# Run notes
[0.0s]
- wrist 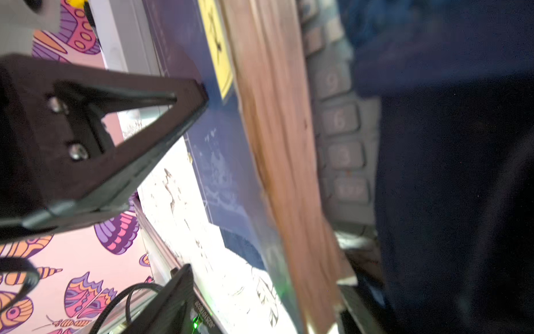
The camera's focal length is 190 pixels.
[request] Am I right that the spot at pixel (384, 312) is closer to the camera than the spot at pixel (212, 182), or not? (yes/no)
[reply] yes
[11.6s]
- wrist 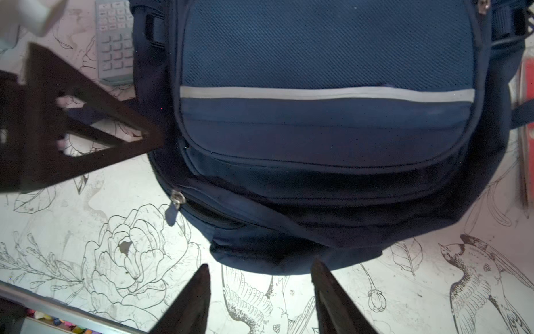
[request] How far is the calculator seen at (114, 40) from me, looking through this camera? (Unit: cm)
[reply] I'd estimate 21.7 centimetres.
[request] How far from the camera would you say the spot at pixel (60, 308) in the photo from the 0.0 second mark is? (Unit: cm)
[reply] I'd say 42.5 centimetres.
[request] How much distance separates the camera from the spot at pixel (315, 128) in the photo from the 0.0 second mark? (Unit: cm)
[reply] It's 6.7 centimetres away.
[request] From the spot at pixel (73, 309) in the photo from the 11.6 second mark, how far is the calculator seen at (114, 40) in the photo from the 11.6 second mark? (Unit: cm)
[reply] 28.5 centimetres
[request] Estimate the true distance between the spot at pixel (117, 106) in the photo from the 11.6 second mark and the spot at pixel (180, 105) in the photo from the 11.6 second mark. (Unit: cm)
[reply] Close to 5.4 centimetres.
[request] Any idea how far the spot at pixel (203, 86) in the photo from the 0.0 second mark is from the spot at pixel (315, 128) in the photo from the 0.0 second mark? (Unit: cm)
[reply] roughly 7.6 centimetres
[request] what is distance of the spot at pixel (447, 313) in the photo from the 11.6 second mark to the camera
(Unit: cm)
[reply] Estimated at 21.2 centimetres.
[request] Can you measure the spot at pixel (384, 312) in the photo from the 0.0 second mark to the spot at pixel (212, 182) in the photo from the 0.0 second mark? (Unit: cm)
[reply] It comes to 11.4 centimetres.
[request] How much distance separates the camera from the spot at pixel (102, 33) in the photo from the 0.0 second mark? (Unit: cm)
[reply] It's roughly 16.7 centimetres from the lens.
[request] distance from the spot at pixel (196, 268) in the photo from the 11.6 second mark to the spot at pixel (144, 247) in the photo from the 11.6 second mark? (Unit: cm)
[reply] About 6.3 centimetres apart.
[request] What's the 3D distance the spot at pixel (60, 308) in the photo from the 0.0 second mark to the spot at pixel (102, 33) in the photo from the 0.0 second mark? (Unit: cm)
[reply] Close to 57.6 centimetres.
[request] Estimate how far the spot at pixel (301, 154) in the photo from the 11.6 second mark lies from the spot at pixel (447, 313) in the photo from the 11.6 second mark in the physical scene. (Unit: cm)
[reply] ~23.1 centimetres
